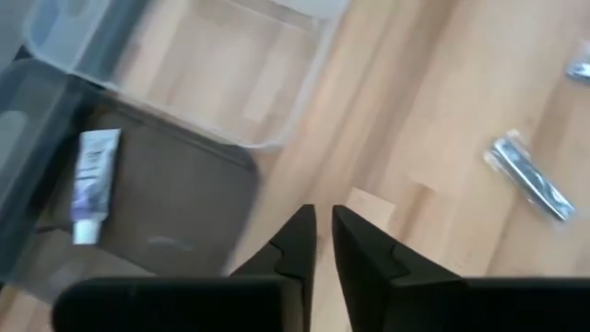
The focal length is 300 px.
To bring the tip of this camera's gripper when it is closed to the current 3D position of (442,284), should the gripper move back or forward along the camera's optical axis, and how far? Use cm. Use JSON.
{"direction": "back", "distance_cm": 7.1}

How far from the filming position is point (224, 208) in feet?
0.873

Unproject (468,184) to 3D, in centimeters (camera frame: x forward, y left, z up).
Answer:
(26.0, -15.1, -1.4)

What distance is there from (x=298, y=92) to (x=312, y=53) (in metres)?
0.041

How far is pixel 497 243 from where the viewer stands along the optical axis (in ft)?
0.835

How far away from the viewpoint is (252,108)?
0.275 meters

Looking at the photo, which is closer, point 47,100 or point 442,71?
point 47,100

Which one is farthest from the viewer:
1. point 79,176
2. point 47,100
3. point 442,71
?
point 442,71

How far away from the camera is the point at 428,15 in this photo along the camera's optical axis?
277 mm

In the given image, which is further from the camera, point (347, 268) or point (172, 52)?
point (172, 52)

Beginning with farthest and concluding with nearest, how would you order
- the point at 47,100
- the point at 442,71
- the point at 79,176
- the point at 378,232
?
the point at 442,71
the point at 79,176
the point at 47,100
the point at 378,232

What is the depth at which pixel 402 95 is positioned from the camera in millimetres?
271

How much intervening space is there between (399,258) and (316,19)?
0.267m

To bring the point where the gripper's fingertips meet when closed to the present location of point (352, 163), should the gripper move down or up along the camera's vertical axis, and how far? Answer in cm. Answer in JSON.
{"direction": "up", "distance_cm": 2.3}

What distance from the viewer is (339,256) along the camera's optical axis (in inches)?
3.71

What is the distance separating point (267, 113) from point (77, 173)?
17.1cm

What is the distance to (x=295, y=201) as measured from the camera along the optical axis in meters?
0.265

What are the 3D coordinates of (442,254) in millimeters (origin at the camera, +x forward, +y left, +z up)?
(256, -125, -74)

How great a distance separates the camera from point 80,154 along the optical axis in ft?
0.857

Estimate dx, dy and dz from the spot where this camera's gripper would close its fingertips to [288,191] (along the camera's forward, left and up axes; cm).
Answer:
(15.6, 1.8, -0.1)

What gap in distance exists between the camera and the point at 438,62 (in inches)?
10.72

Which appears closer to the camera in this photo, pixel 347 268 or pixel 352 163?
pixel 347 268

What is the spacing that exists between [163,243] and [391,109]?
23.7 centimetres

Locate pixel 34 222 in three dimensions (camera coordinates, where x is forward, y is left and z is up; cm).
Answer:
(26.1, 23.3, -4.8)

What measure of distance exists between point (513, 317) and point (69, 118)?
319 millimetres

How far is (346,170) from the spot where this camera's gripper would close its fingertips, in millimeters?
161

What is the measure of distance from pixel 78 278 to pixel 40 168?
100 millimetres
